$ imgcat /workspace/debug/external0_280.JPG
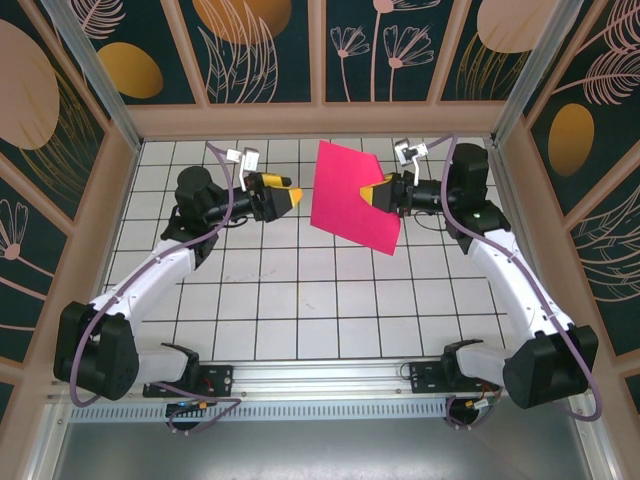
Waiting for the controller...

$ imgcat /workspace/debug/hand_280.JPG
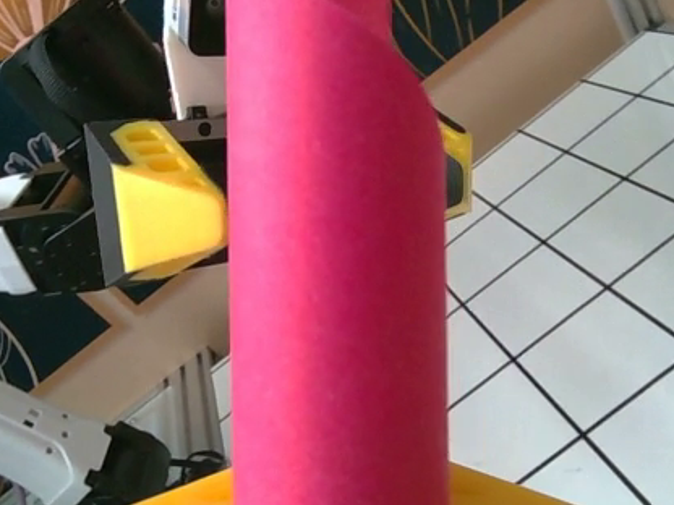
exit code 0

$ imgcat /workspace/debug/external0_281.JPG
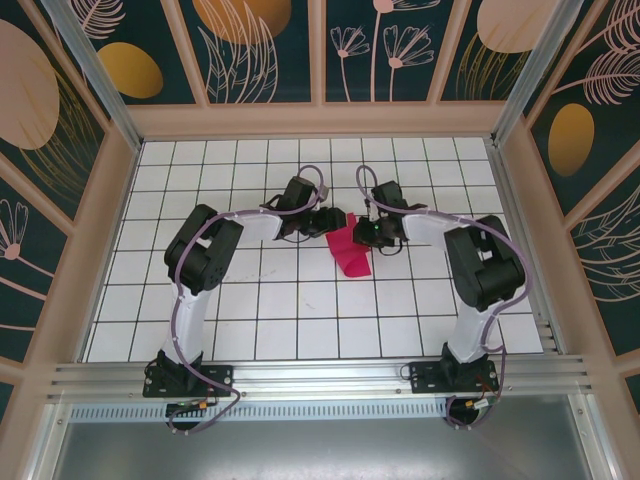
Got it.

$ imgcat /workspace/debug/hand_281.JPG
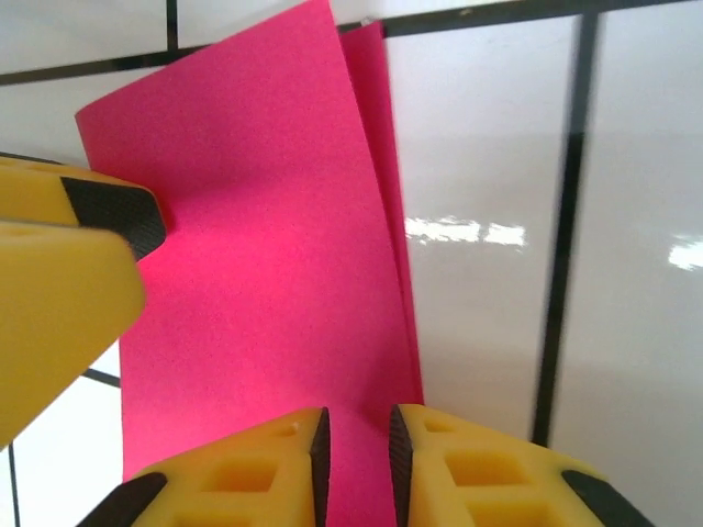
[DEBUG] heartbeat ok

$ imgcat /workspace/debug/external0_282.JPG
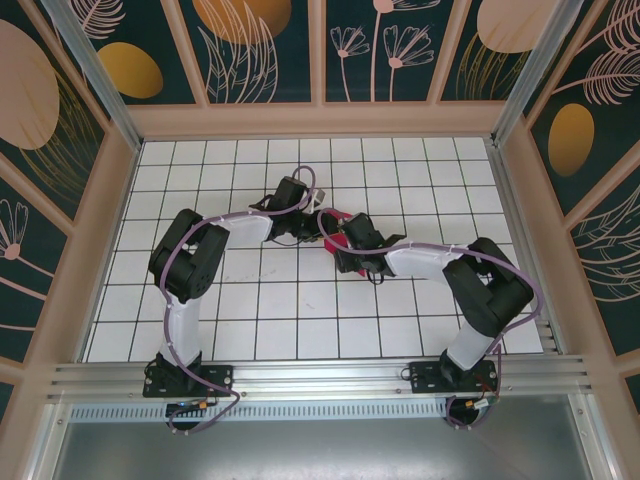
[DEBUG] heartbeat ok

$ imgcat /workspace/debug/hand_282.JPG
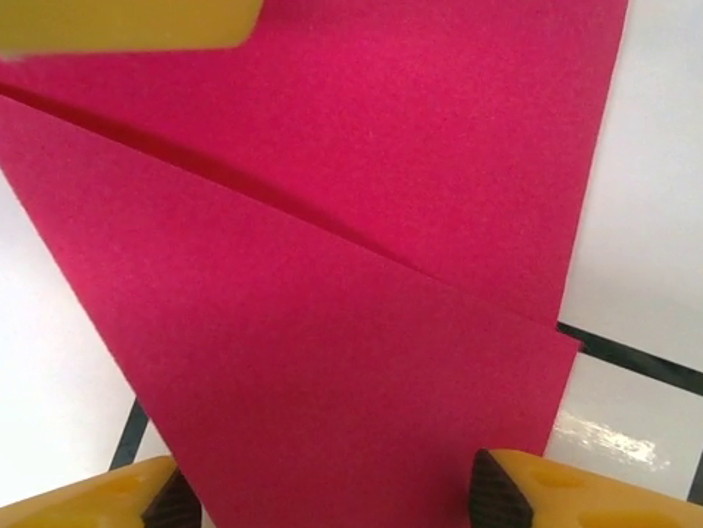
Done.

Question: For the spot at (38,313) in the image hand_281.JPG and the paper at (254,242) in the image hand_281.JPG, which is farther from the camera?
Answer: paper at (254,242) in the image hand_281.JPG

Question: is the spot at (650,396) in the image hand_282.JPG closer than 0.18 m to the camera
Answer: Yes

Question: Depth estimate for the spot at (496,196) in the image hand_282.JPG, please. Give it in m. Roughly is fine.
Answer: 0.11

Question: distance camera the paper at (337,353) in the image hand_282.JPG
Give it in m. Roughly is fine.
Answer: 0.10

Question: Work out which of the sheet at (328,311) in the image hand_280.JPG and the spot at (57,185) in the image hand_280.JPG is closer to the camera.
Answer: sheet at (328,311) in the image hand_280.JPG

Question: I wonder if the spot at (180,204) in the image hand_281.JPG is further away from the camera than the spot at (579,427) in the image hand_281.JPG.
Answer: Yes

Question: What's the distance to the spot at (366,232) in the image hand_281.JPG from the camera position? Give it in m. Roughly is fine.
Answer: 0.10

